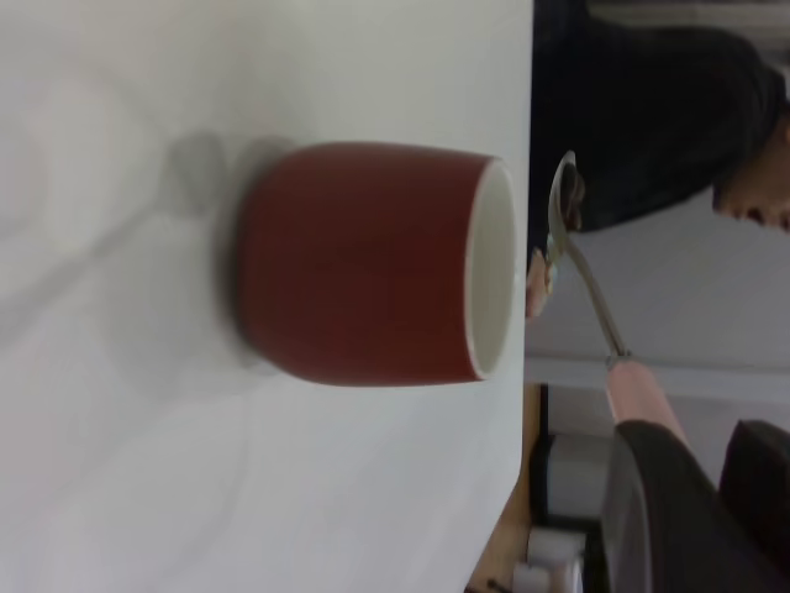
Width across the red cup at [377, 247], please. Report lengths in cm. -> 11.1
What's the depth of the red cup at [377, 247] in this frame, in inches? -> 9.8
